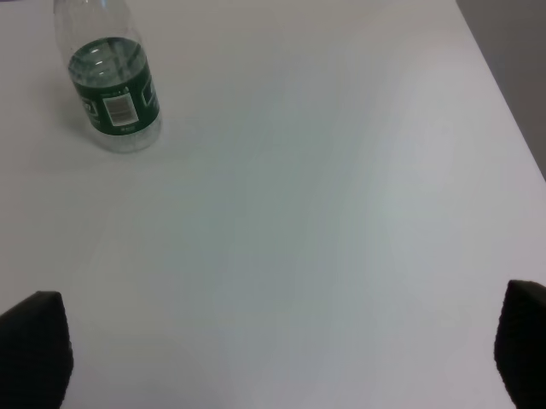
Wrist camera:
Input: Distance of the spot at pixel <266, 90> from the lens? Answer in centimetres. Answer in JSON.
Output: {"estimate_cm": 48.8}
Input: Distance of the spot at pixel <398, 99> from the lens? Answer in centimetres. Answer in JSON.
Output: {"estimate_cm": 47.9}
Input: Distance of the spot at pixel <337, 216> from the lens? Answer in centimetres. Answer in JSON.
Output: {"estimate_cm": 39.9}
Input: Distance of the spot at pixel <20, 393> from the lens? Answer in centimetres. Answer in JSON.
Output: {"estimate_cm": 9.8}
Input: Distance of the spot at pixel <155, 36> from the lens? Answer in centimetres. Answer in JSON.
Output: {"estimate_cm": 54.1}
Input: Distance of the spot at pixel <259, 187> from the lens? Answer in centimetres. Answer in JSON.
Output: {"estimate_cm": 41.8}
